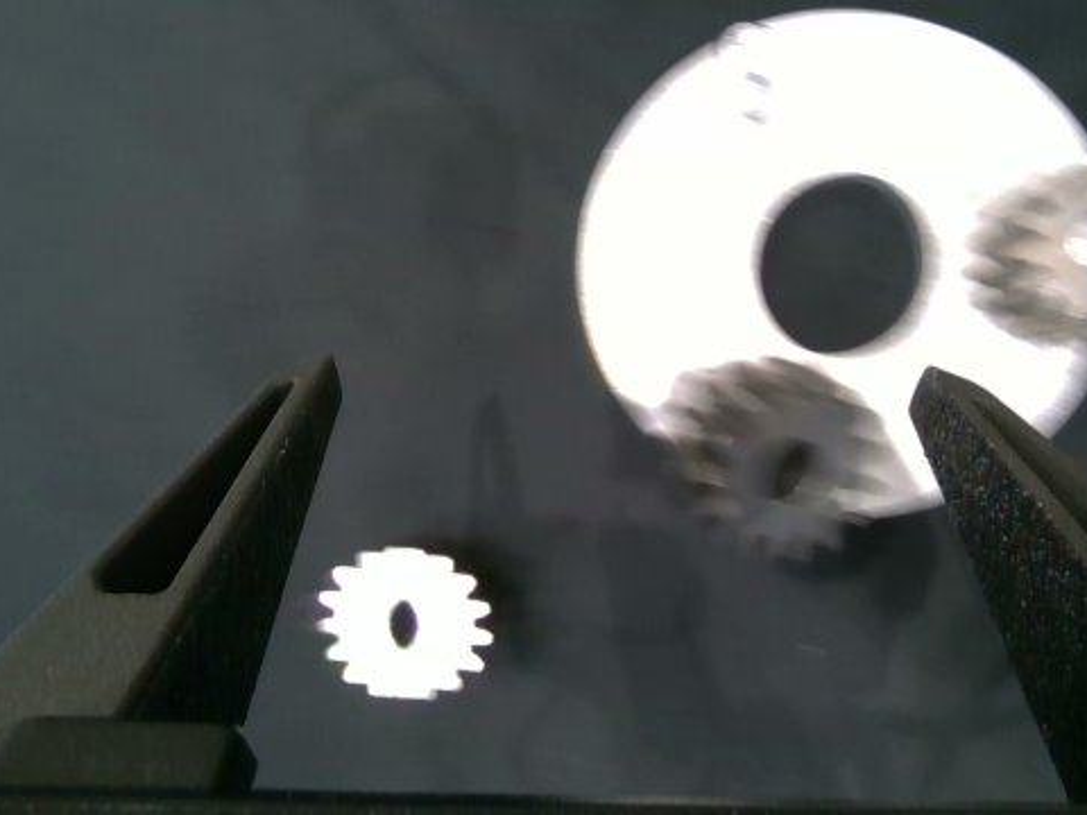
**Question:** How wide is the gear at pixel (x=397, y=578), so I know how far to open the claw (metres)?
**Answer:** 0.041m

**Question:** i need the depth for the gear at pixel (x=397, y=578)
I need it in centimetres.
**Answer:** 20.1cm

